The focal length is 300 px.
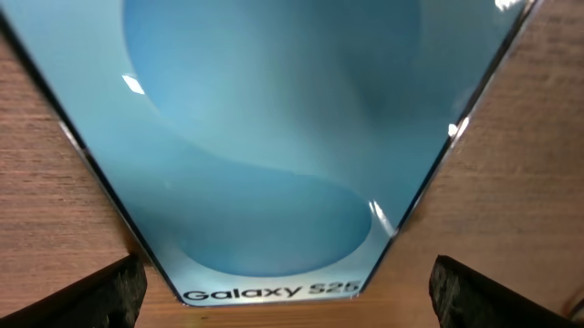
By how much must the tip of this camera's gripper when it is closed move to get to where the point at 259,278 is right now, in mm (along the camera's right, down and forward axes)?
(-11, 7, 9)

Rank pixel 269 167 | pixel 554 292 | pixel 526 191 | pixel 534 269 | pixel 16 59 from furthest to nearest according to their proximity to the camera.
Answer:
pixel 554 292
pixel 534 269
pixel 526 191
pixel 269 167
pixel 16 59

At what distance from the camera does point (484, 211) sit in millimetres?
94

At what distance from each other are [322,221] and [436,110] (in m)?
0.042

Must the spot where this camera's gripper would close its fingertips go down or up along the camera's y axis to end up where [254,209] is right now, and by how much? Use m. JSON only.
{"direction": "up", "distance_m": 0.022}

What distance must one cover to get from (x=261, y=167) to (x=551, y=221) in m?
0.107

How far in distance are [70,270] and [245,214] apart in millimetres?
67

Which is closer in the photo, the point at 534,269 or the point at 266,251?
the point at 266,251

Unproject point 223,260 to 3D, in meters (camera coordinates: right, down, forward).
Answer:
(-0.022, 0.030, 0.094)

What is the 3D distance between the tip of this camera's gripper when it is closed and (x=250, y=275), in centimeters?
1.6

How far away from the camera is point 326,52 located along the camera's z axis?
5.0 centimetres

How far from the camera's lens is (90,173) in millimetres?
66

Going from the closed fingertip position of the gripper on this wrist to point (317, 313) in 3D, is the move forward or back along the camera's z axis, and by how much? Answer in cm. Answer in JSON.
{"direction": "forward", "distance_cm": 5.6}

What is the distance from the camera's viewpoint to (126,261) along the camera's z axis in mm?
84

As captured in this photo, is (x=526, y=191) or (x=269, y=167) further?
(x=526, y=191)

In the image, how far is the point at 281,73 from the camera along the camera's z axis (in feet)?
0.170

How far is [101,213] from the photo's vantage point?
3.03 inches

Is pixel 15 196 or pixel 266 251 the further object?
pixel 266 251

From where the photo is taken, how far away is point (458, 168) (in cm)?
7.7

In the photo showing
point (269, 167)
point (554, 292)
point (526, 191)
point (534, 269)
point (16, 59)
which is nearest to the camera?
point (16, 59)

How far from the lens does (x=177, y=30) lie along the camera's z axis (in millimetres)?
45

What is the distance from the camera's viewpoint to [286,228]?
85mm

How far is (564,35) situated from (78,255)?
0.433 feet

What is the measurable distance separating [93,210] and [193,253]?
0.030 metres

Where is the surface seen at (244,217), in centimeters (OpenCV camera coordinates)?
(-1.3, 1.4, 8.0)

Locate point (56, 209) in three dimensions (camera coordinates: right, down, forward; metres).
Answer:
(-0.060, 0.011, 0.074)

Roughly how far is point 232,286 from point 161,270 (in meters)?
0.026
